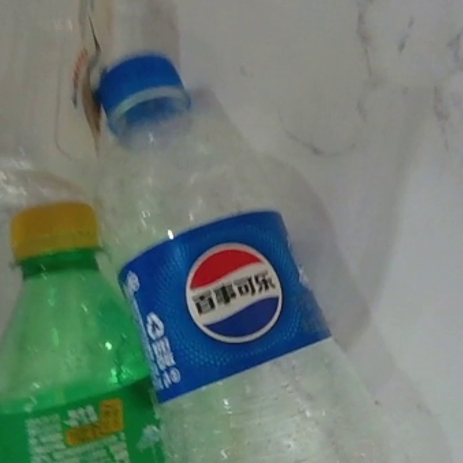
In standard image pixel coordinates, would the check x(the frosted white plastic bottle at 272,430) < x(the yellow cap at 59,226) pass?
no

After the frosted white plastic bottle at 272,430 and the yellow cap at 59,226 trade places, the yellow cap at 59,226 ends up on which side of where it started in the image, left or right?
right

